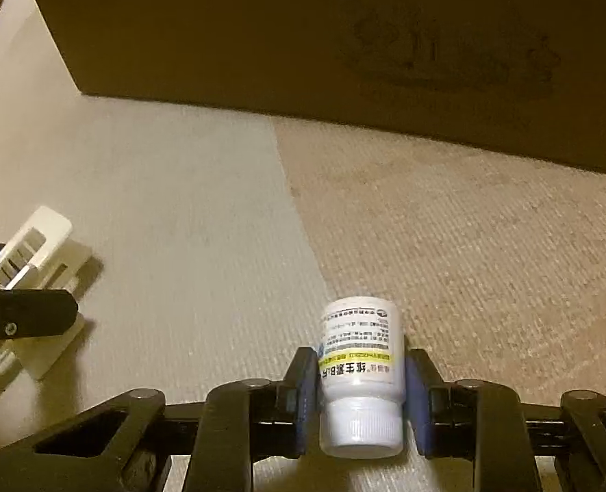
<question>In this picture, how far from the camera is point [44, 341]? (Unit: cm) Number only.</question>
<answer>19.3</answer>
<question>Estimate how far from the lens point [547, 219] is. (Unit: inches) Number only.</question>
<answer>7.7</answer>
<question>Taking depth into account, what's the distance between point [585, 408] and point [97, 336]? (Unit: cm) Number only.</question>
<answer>18.6</answer>
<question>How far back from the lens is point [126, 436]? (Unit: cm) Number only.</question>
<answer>7.7</answer>
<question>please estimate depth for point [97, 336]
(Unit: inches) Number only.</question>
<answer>8.0</answer>
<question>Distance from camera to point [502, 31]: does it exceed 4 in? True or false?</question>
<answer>True</answer>
